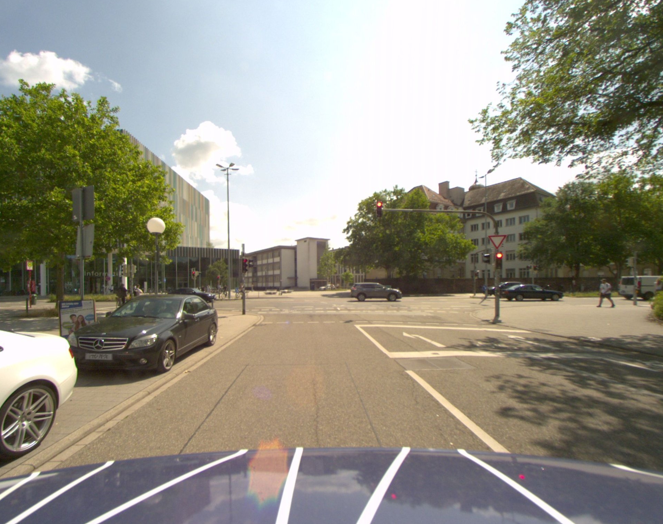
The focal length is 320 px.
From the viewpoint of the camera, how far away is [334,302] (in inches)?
1082

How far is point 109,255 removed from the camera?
14.3 m

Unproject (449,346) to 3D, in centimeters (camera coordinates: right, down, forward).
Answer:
(306, 225, 852)

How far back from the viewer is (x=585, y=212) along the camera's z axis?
5546cm

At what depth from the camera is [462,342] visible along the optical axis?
358 inches

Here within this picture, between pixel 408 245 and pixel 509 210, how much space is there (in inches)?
1289

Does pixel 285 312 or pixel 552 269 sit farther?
pixel 552 269

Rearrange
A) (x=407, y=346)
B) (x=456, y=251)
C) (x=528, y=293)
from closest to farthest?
(x=407, y=346) < (x=528, y=293) < (x=456, y=251)

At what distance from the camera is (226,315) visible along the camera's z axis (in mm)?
16939

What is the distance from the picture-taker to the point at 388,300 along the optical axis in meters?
28.4

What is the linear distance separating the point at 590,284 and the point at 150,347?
210ft

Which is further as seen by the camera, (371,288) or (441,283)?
(441,283)

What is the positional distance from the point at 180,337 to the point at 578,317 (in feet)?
55.0

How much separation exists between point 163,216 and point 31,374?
582 inches

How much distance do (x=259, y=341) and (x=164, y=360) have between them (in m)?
4.33

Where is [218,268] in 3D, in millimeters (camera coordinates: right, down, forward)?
(-18925, 1223, 50807)

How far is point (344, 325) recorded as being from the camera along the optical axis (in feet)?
42.0

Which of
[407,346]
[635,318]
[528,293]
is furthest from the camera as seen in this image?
[528,293]

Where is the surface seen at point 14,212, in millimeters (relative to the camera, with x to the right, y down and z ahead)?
(-14753, -2310, 13483)

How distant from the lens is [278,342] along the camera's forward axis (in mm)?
9461

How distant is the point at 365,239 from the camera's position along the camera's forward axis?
49.3 m

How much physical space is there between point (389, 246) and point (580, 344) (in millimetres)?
35678

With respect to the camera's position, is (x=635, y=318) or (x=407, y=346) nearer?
(x=407, y=346)
